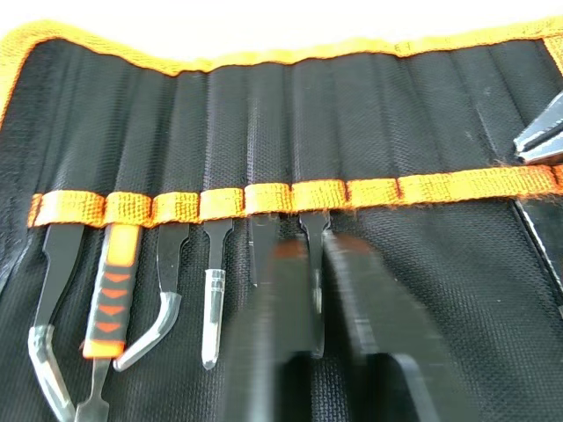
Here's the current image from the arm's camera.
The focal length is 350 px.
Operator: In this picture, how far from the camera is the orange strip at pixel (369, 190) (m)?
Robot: 0.106m
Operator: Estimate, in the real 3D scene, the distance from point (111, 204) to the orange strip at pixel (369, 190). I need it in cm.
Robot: 7.9cm
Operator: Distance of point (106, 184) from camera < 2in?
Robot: no
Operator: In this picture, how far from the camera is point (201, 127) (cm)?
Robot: 12.3cm
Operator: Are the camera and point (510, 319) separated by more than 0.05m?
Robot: yes
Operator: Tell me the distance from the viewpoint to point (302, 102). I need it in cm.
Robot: 12.3cm
